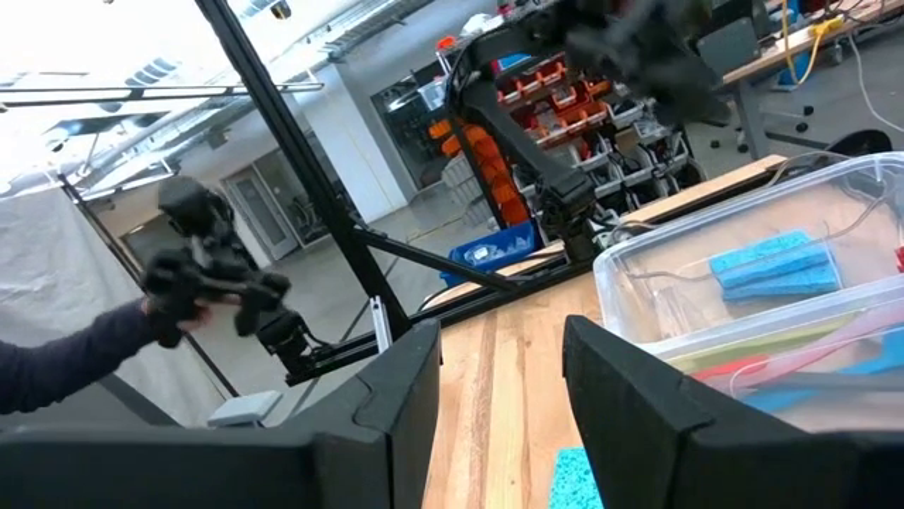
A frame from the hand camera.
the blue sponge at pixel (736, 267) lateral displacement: Right 26.4 centimetres
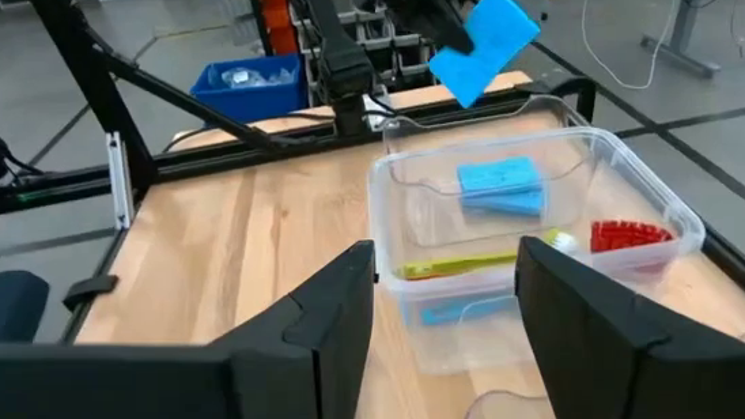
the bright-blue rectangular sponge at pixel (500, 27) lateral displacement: Right 8.7 centimetres
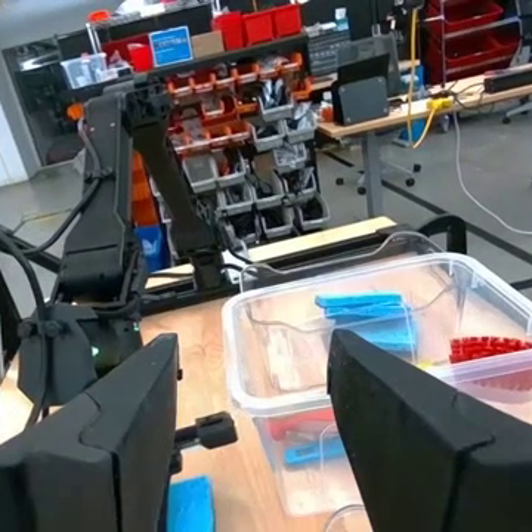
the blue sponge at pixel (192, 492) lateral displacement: Left 2.1 centimetres
